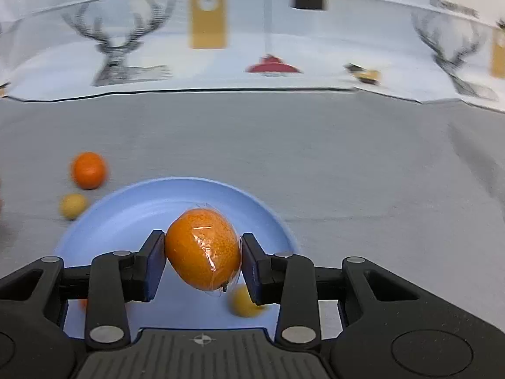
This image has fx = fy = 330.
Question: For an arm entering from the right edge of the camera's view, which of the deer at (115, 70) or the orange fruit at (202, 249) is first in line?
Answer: the orange fruit

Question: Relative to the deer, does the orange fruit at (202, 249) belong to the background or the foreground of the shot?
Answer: the foreground

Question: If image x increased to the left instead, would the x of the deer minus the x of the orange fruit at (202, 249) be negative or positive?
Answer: positive

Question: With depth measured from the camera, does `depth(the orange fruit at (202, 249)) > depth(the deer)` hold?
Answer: no

